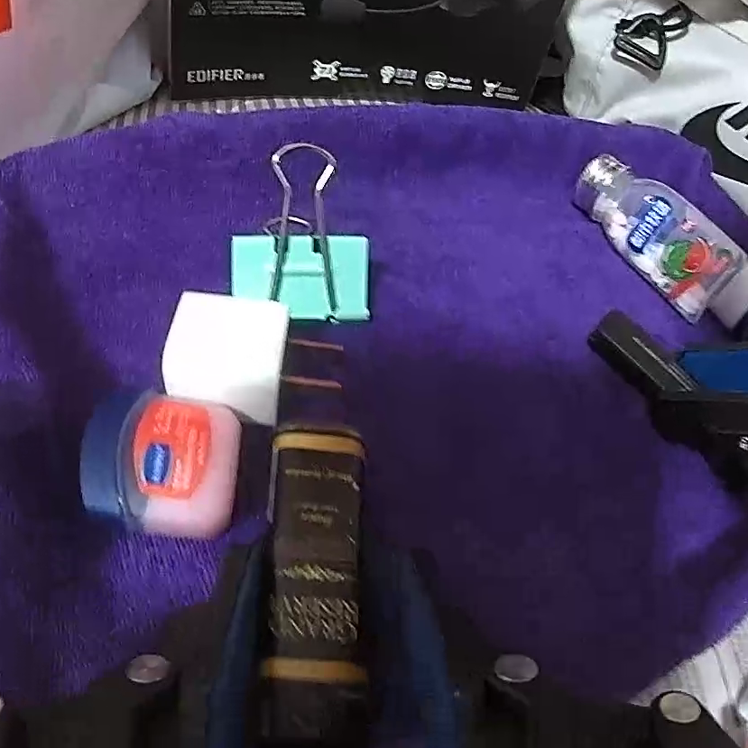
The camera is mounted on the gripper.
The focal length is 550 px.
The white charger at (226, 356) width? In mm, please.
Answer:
roughly 29 millimeters
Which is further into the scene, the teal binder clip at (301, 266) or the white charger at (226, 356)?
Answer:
The teal binder clip, by depth.
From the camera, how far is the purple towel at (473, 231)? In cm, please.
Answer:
Estimated at 20.5 centimeters.
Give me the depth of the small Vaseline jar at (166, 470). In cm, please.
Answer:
The small Vaseline jar at (166, 470) sits about 11.7 centimeters away.
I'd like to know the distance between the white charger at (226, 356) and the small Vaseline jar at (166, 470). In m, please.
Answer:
Just about 0.030 meters.
